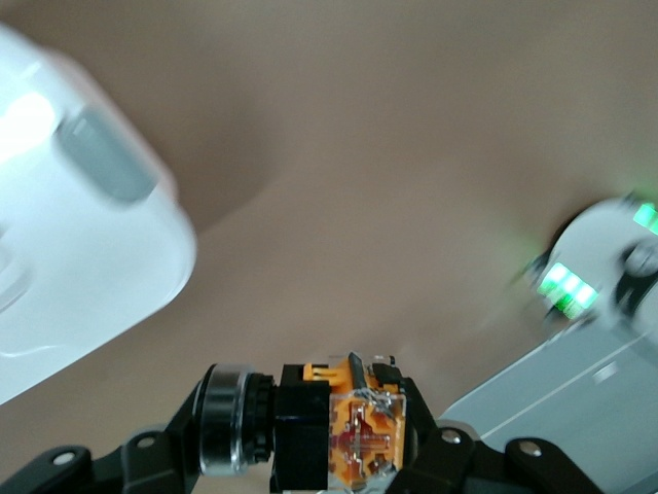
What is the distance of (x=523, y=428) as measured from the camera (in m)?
0.721

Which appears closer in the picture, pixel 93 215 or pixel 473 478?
pixel 473 478

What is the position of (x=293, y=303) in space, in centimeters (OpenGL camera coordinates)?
(-5.3, -7.6, -55.8)

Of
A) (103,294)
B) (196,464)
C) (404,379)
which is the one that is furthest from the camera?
(103,294)

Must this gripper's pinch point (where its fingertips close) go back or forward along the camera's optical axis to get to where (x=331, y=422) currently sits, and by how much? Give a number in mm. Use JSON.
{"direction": "back", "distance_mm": 39}

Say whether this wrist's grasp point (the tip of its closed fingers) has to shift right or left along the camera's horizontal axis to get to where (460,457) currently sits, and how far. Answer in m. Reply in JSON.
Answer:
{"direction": "right", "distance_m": 0.044}

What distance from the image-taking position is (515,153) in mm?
519

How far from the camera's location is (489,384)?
75.6cm

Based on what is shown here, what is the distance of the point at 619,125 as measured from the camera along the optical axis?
1.745ft

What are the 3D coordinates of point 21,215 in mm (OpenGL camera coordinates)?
(-216, 23, -275)

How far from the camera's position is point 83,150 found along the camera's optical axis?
26.1 cm

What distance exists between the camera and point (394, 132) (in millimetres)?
467

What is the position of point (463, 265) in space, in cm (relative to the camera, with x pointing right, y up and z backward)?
(19.7, -2.4, -59.4)

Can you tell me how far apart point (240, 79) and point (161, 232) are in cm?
19.1

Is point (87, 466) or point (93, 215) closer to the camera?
point (87, 466)

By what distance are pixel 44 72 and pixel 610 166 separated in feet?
2.161

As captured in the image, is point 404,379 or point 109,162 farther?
point 109,162

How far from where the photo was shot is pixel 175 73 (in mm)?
387

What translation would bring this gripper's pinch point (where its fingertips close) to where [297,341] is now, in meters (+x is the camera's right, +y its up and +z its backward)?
(-0.040, -0.079, -0.432)

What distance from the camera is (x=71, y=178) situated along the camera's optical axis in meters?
0.270

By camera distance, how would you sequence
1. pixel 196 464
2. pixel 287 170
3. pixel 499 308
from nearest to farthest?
pixel 196 464, pixel 287 170, pixel 499 308

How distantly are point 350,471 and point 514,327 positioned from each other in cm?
65.7

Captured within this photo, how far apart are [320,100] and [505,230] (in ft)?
1.092

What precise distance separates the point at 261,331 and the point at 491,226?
36.3cm

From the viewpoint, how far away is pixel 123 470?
0.326 ft

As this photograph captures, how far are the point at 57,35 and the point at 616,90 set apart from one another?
629mm

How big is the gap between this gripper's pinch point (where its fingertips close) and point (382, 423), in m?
0.047
